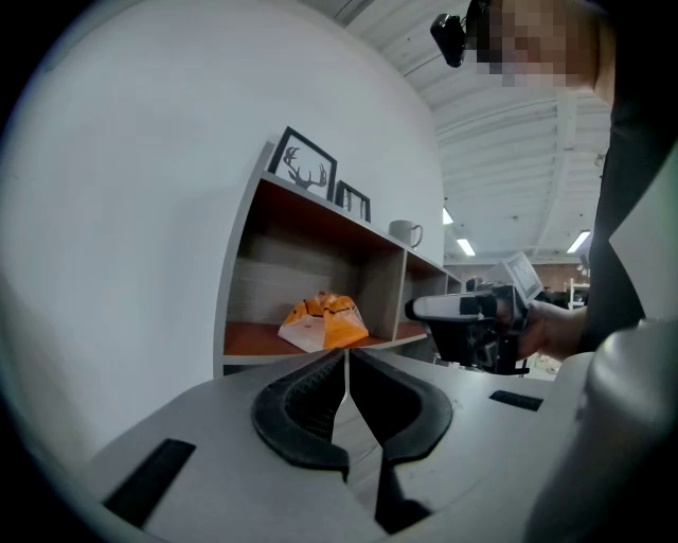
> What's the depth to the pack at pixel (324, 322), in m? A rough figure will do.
0.23 metres
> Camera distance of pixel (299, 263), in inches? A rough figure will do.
13 inches
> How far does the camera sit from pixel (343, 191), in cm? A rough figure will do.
38 centimetres
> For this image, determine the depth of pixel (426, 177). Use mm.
733 millimetres
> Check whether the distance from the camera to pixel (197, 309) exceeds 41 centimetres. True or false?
false
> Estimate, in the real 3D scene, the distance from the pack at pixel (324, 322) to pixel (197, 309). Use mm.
218 millimetres
